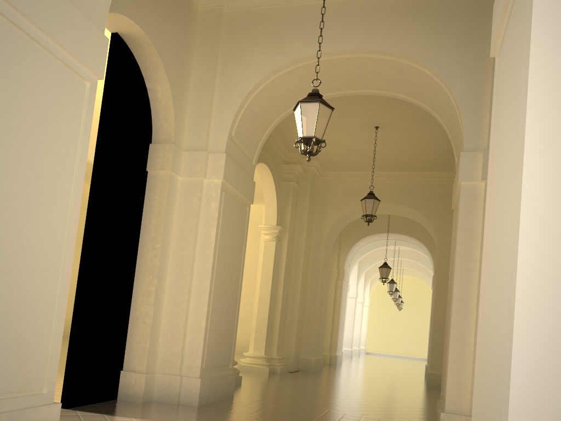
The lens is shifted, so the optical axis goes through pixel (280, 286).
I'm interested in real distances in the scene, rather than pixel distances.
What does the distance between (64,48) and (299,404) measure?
644cm

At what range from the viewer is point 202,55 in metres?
7.91

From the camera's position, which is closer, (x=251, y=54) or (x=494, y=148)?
(x=494, y=148)

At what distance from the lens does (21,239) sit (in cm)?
396

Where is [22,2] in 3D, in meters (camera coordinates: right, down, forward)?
(-2.02, -2.23, 3.75)

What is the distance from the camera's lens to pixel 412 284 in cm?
4082

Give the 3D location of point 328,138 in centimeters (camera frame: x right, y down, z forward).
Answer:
(131, -407, 1315)

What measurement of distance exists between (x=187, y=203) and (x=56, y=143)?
11.4ft

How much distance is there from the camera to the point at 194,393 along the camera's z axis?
7350 millimetres

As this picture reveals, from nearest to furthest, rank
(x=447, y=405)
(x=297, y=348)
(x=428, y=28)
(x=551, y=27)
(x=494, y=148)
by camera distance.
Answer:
(x=551, y=27), (x=494, y=148), (x=447, y=405), (x=428, y=28), (x=297, y=348)

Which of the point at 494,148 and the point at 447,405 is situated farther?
the point at 447,405

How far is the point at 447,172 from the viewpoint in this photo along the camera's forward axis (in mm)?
14809

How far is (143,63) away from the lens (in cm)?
713

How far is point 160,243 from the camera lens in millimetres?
7395

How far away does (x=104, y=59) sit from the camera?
4.73 m

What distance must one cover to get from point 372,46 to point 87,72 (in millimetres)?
4467

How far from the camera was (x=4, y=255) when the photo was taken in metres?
3.80

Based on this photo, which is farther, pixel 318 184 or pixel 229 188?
pixel 318 184

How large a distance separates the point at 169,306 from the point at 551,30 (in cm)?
629

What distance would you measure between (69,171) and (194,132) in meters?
3.70

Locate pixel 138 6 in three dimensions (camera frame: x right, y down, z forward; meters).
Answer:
(-1.90, -3.73, 6.40)

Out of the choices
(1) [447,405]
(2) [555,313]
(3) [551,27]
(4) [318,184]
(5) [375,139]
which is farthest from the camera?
(4) [318,184]

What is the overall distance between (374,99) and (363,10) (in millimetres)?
3517
